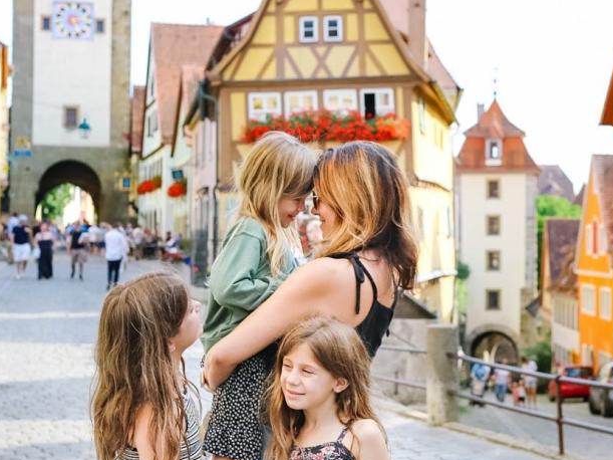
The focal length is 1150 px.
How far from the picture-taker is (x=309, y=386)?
107 inches

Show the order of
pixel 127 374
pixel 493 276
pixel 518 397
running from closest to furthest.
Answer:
1. pixel 127 374
2. pixel 518 397
3. pixel 493 276

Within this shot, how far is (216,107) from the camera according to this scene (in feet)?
96.7

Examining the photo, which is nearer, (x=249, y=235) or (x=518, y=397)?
(x=249, y=235)

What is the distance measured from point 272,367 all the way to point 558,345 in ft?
161

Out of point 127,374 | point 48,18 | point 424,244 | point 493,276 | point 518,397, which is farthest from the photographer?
point 493,276

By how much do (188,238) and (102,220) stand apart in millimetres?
16650

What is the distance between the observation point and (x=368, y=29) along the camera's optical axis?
2831cm

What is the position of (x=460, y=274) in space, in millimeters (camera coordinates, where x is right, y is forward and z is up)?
(7523, 56552, -2193)

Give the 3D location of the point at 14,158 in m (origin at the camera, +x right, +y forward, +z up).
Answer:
(-13.28, 51.84, 3.27)

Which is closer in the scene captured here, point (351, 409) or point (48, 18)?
point (351, 409)

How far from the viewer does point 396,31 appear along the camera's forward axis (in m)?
28.6

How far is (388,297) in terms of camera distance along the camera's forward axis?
297cm

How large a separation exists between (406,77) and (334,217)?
25.8m

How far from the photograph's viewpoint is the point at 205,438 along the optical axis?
295 cm

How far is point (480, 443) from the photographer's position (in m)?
9.49

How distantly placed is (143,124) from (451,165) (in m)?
20.7

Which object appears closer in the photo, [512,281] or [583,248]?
[583,248]

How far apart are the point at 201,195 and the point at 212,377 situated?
31.6 m

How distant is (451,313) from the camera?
3724 centimetres

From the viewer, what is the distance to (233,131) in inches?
1123

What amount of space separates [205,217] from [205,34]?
19.1 m

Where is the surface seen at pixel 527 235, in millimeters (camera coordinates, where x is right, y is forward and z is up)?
(11797, 61829, -300)
